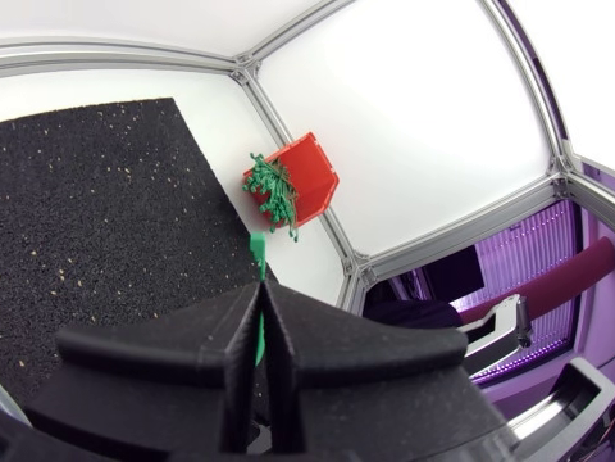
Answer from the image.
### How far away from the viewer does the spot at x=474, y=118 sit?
about 0.66 m

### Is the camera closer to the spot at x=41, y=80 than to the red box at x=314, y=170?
yes

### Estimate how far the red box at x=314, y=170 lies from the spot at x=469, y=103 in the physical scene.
about 0.47 m

